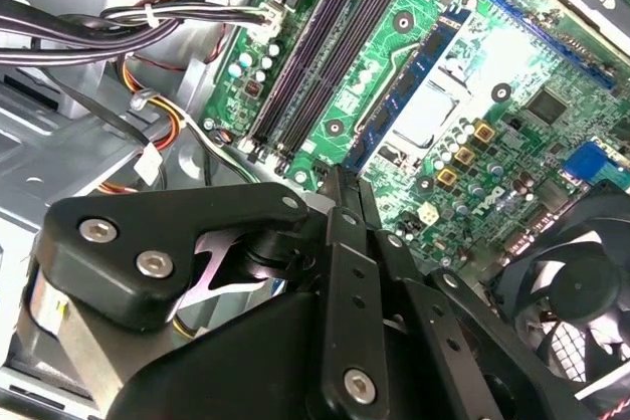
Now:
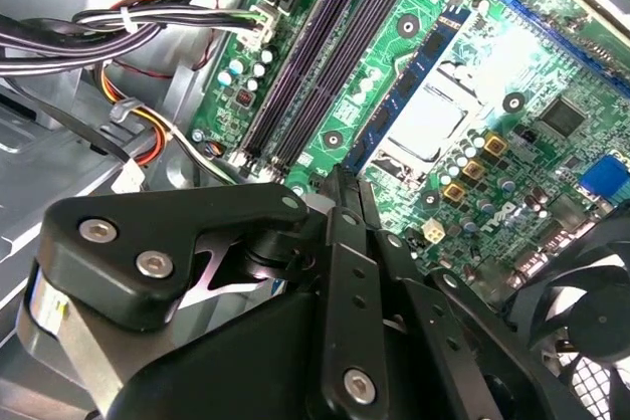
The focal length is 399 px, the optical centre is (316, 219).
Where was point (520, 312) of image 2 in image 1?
[507, 286]
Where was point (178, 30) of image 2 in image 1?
[192, 26]
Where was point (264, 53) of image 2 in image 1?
[272, 47]
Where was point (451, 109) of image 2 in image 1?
[444, 98]
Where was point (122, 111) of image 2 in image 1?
[140, 100]
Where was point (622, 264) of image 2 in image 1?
[599, 240]
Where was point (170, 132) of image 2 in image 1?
[183, 120]
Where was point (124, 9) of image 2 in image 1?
[147, 5]
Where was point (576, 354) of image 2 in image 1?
[557, 321]
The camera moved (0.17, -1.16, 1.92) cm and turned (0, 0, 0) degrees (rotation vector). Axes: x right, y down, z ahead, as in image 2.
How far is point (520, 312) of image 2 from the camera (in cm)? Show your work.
Same point in image 1: (507, 286)
Lens distortion: small
With the camera's turn undone = (507, 286) rotated by (0, 0, 0) degrees = (507, 286)
Parallax in y = 286 - 312 = -26 px
Pixels from centre = 286 - 219 = 67 px
Depth = (focal length * move down - pixels from centre * move ahead) / parallax = (399 * (-1.16) - 67 * 1.92) / (-26) = (-462.84 - 128.64) / (-26) = -591.48 / (-26) = 22.7 cm
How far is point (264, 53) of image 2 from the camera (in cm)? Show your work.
Same point in image 1: (272, 47)
Lens distortion: small
With the camera's turn undone = (272, 47) rotated by (0, 0, 0) degrees = (272, 47)
Parallax in x = 272 - 264 = 8 px, too small to triangulate
Depth ~ 21.2 cm
